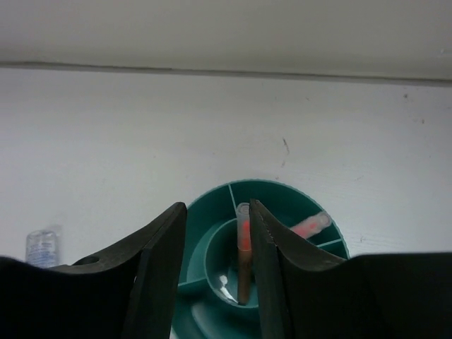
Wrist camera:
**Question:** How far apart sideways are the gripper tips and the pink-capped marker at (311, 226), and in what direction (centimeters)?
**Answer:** Right: 7.2 centimeters.

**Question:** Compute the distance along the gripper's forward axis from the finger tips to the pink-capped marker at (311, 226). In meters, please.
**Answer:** 0.027 meters.

